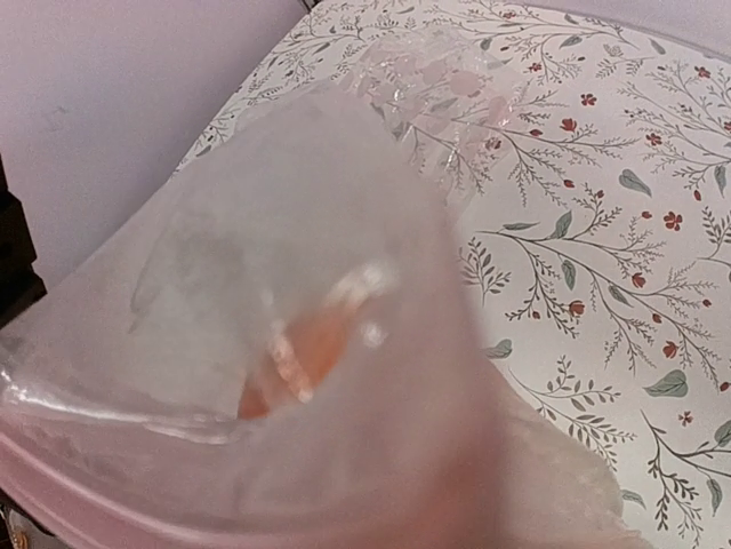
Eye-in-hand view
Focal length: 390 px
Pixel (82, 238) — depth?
around 20.0 in
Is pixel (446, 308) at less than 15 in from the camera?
yes
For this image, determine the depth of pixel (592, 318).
around 9.5 in
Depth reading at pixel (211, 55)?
around 21.7 in
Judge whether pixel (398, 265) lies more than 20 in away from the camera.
no
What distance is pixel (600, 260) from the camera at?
around 10.0 in
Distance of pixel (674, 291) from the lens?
around 8.7 in
